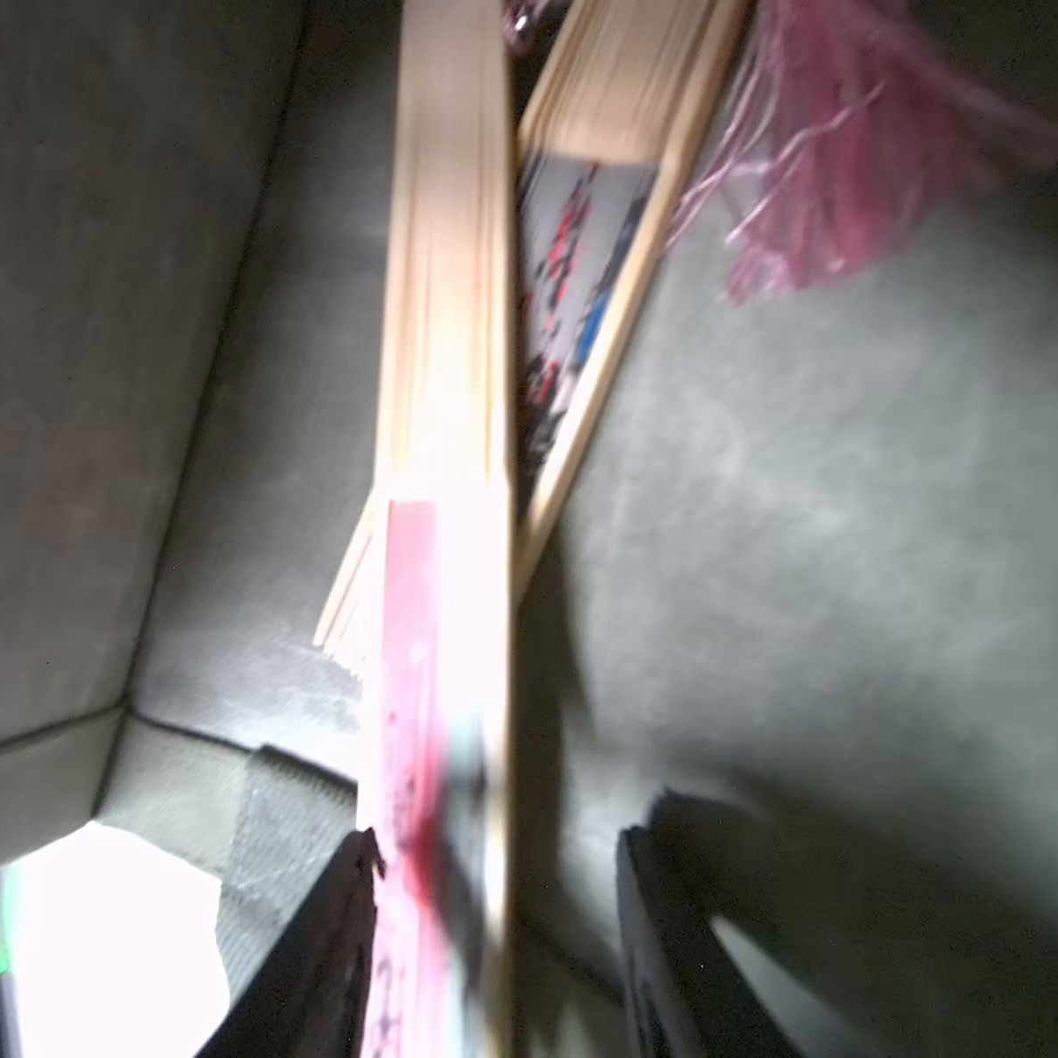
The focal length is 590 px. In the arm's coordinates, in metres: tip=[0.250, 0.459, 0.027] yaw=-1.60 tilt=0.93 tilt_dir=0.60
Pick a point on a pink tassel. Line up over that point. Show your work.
Pink tassel: pixel (842, 137)
Where the gripper would land: (495, 863)
Error right in the image ~ 0.059 m
Error up in the image ~ 0.097 m
Image right, in the arm's axes = (cos(yaw), sin(yaw)) = (cos(-1.60), sin(-1.60)) = (-0.029, -1.000)
Image up, in the arm's axes = (-sin(yaw), cos(yaw)) = (1.000, -0.029)
Move = error right * image right + error up * image up = 0.059 * (-0.029, -1.000) + 0.097 * (1.000, -0.029) = (0.095, -0.062) m
Goal = tip + move = (0.250, 0.459) + (0.095, -0.062) = (0.345, 0.397) m
Distance to move = sqrt(0.095**2 + (-0.062)**2) = 0.113 m
Lined up before moving (within 0.02 m)? 0.113 >= 0.02, so no
